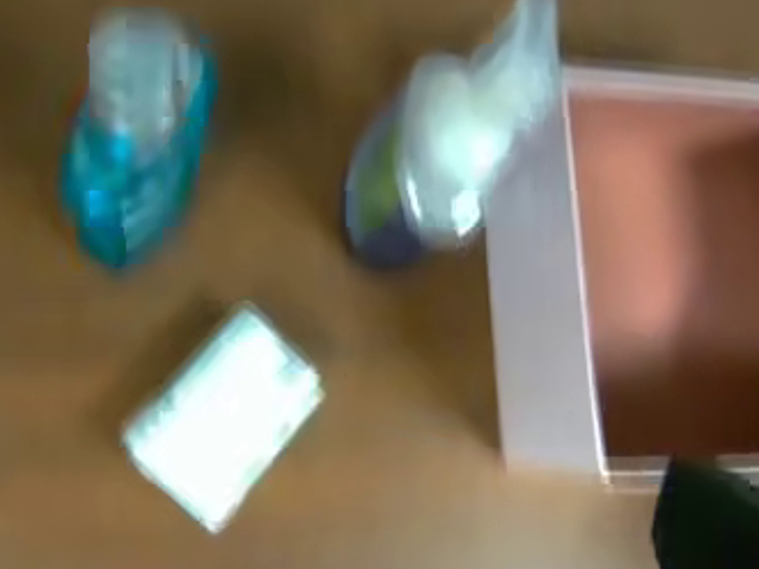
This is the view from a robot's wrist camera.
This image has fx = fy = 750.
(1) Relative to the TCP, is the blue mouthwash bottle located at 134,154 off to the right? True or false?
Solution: false
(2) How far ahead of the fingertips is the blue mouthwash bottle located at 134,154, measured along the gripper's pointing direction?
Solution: 18.0 centimeters
